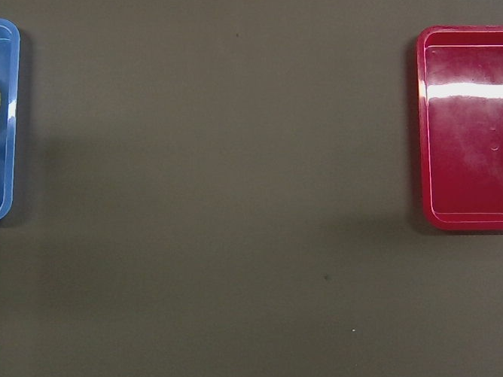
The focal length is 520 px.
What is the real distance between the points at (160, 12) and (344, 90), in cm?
34.2
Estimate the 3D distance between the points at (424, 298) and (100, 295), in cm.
52.5
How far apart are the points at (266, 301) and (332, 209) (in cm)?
18.4
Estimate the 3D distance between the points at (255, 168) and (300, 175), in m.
0.074
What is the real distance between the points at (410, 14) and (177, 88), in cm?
41.7
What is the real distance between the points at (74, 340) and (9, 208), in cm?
23.4
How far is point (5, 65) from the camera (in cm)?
86.3
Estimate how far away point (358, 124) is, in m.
0.859
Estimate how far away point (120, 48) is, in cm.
87.7
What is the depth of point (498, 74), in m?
0.870
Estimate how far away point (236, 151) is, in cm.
85.2
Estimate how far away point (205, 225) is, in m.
0.845
